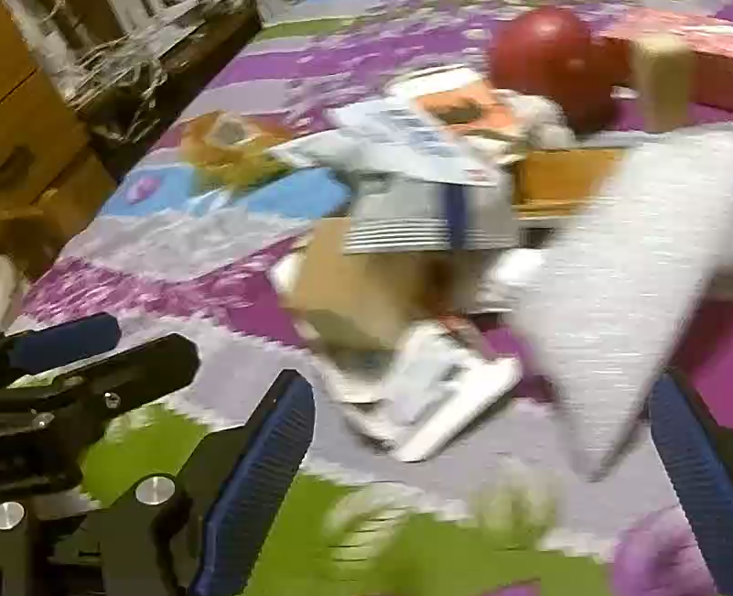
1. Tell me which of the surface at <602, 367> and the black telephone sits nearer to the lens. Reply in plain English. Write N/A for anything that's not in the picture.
N/A
